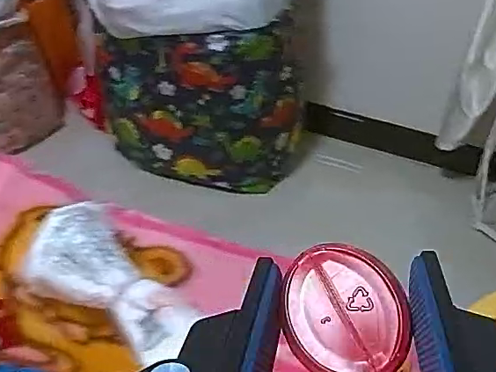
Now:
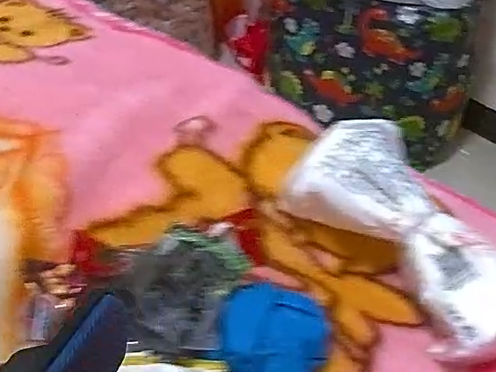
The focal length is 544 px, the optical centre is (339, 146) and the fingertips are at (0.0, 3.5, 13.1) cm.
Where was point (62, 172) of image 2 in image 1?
out of view
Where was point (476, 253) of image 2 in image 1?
[167, 314]
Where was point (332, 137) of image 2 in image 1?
[48, 226]
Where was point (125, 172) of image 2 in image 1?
out of view
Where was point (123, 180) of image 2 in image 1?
out of view
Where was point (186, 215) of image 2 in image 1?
out of view
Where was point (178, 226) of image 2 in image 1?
out of view
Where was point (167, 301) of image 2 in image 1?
out of view
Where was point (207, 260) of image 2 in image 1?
out of view
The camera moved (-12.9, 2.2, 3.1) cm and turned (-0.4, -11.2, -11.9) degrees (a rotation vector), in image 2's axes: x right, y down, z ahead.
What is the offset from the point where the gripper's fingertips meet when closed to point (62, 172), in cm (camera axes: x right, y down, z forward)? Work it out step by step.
Match in image 1: out of view, so can't triangulate
Depth ≈ 28.3 cm
Right of the camera ≈ -15.9 cm
Down from the camera ≈ 1.5 cm
From the fingertips = (right, down, depth) − fingertips = (-15.9, 1.5, 28.3) − (0.0, 3.5, 13.1) = (-15.9, -2.0, 15.2) cm
Between the fingers? no
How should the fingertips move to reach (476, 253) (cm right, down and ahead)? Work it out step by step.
Match in image 1: (167, 314)
Lens distortion: too large to triangulate
Depth ≈ 27.4 cm
Right of the camera ≈ 7.1 cm
Down from the camera ≈ 5.6 cm
From the fingertips = (right, down, depth) − fingertips = (7.1, 5.6, 27.4) − (0.0, 3.5, 13.1) = (7.1, 2.1, 14.3) cm
Between the fingers? no
